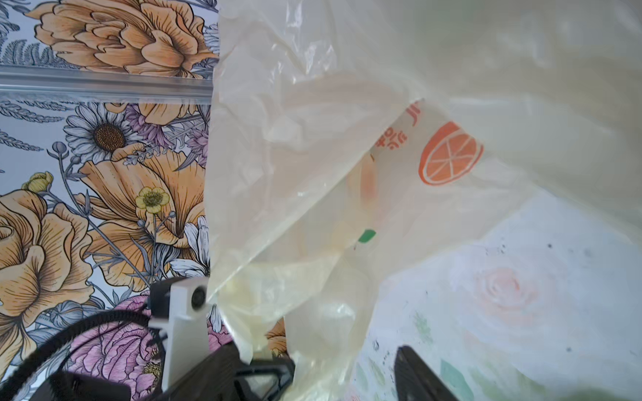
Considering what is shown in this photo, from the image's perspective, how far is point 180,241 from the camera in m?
0.597

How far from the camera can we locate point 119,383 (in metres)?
0.210

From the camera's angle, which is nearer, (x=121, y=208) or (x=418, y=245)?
(x=418, y=245)

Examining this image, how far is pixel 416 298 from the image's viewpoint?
0.295 meters

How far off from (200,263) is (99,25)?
46.6 cm

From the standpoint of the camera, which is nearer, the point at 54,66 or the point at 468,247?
the point at 468,247

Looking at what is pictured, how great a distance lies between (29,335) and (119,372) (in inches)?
7.10

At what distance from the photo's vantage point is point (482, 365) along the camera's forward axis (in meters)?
0.240

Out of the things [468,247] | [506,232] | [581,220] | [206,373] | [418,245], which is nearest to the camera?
[206,373]

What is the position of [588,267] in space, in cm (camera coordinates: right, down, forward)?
(18.5, 4.4, 17.4)

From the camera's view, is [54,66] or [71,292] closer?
[54,66]

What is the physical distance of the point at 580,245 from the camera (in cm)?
17.6

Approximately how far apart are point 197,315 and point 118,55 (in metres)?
0.494

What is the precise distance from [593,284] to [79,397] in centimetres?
38.5

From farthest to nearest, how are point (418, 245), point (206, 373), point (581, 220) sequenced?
point (418, 245), point (581, 220), point (206, 373)

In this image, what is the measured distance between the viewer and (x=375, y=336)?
1.205ft

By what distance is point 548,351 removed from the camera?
19.6cm

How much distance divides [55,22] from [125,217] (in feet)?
1.090

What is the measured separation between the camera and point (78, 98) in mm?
500

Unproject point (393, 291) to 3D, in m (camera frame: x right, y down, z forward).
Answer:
(0.096, 0.114, 0.323)

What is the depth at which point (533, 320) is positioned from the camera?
0.202 m

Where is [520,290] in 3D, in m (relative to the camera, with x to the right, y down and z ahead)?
(0.167, 0.071, 0.208)

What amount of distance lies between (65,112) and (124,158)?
119mm
